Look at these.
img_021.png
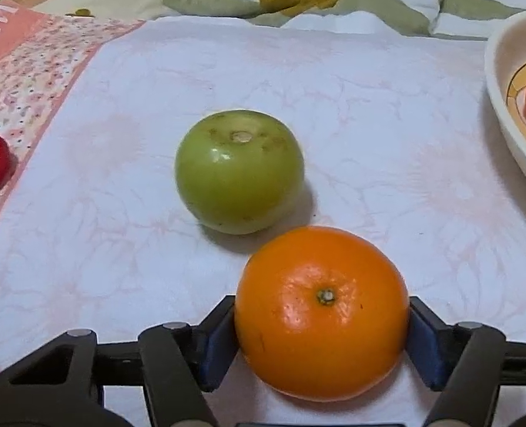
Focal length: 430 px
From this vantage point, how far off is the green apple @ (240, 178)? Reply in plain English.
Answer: The depth at the green apple @ (240, 178) is 15.9 cm.
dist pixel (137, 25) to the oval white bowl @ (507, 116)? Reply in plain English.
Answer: The actual distance between pixel (137, 25) and the oval white bowl @ (507, 116) is close to 29.5 cm.
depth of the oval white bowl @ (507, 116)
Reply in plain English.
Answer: The camera is separated from the oval white bowl @ (507, 116) by 16.8 cm.
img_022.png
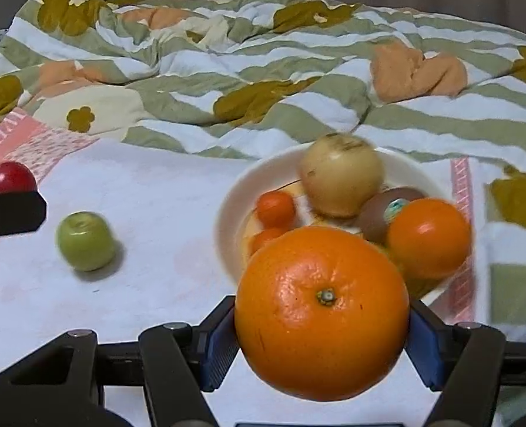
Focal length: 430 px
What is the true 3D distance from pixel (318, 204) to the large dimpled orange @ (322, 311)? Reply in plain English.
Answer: Pixel (318, 204) and the large dimpled orange @ (322, 311) are 25.0 cm apart.
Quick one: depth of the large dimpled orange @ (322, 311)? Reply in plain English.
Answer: The distance between the camera and the large dimpled orange @ (322, 311) comes out to 11.0 cm.
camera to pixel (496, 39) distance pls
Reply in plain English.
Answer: The distance from the camera to pixel (496, 39) is 96.6 cm.
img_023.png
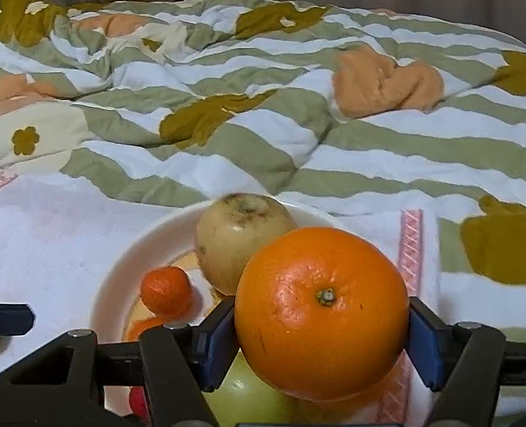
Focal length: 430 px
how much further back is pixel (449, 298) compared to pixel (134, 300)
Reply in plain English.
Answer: Compared with pixel (134, 300), pixel (449, 298) is farther from the lens by 11.0 cm.
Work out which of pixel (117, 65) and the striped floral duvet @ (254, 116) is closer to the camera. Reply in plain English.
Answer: In the comparison between pixel (117, 65) and the striped floral duvet @ (254, 116), the closer to the camera is the striped floral duvet @ (254, 116).
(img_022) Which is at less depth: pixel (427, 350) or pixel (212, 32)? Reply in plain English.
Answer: Comparing pixel (427, 350) and pixel (212, 32), the smaller distance from the camera belongs to pixel (427, 350).
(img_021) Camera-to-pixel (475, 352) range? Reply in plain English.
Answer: The depth at pixel (475, 352) is 7.7 cm.
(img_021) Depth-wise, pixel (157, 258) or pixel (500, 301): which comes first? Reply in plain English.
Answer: Weighing pixel (157, 258) against pixel (500, 301) for camera distance, the nearer is pixel (500, 301).
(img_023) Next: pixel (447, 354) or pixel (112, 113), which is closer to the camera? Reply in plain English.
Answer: Of pixel (112, 113) and pixel (447, 354), the one nearer the lens is pixel (447, 354).
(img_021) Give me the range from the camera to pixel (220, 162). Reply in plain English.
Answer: From the lens, pixel (220, 162) is about 16.0 cm away.
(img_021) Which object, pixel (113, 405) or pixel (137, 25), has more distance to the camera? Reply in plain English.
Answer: Of pixel (113, 405) and pixel (137, 25), the one farther from the camera is pixel (137, 25).
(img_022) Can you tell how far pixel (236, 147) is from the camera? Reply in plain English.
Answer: From the lens, pixel (236, 147) is about 70.3 cm away.
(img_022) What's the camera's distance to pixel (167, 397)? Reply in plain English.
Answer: The distance between the lens and pixel (167, 397) is 7.0 cm.
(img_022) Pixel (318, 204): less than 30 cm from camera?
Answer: no
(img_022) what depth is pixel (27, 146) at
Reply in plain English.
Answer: Pixel (27, 146) lies at roughly 53.9 cm from the camera.
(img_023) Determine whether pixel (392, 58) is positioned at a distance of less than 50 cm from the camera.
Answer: no
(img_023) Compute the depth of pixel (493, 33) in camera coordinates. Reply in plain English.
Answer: Pixel (493, 33) appears at a camera distance of 97.7 cm.
